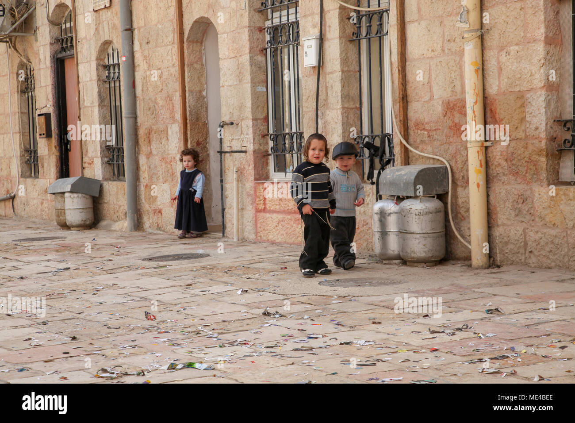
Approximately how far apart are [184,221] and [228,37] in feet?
8.76

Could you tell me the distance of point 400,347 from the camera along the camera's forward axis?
4.35 metres

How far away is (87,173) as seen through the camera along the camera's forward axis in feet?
45.8

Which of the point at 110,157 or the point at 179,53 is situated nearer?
the point at 179,53

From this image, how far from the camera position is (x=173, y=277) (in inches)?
292

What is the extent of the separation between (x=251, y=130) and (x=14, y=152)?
8.33 m

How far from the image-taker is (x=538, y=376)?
3.62 metres

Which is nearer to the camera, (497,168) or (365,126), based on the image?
(497,168)

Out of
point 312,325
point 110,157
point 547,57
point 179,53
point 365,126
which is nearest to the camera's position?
point 312,325

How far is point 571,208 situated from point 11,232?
9.87m

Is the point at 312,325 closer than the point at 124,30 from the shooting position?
Yes

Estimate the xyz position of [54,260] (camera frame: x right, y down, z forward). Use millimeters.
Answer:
(-2725, 577, 9070)

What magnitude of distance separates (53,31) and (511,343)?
1262 centimetres

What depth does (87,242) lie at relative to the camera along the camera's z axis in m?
11.1

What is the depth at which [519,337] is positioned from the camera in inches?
175

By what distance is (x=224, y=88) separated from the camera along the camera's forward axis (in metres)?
10.7

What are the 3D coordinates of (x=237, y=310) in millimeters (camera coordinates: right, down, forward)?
(-363, 723, 5648)

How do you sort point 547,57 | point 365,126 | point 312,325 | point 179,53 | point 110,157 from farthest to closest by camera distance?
point 110,157 > point 179,53 > point 365,126 > point 547,57 > point 312,325

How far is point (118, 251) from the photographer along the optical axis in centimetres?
986

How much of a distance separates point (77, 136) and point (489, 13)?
9146 mm

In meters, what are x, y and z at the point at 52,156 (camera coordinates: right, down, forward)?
(-4.53, -1.06, 14.98)

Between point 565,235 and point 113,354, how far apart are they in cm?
419
